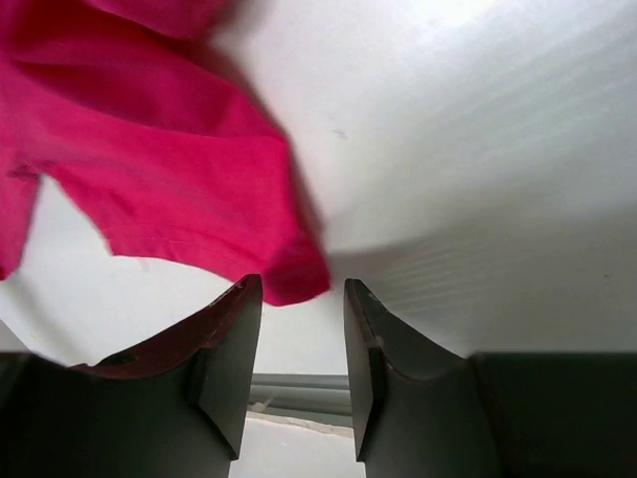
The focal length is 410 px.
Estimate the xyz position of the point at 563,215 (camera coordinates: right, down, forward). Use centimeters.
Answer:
(5.9, -0.6, 9.8)

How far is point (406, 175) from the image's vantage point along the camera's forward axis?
0.115 meters

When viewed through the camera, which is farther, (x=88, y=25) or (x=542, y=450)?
(x=88, y=25)

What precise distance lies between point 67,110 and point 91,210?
3.39 inches

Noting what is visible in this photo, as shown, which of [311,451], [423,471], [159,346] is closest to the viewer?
[423,471]

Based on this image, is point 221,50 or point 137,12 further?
point 221,50

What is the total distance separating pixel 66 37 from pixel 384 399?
0.411ft

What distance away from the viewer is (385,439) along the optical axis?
70 mm

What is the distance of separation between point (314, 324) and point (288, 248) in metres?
0.047

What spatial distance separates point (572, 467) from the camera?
0.097 ft

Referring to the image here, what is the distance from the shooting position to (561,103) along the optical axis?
0.279 ft

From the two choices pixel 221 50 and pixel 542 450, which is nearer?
pixel 542 450

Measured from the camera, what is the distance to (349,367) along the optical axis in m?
0.125

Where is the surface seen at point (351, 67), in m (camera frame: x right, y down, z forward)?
(0.009, -0.044, 0.105)

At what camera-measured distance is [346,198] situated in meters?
0.131

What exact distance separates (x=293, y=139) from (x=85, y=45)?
0.064 meters

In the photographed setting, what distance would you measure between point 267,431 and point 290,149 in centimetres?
21.5

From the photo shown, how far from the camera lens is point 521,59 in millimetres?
84

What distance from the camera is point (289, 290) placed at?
16.3 cm

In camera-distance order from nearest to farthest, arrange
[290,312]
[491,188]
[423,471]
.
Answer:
1. [423,471]
2. [491,188]
3. [290,312]

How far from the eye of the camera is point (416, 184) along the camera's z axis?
11.5cm

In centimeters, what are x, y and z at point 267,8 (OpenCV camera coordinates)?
(-1.4, -6.1, 10.8)
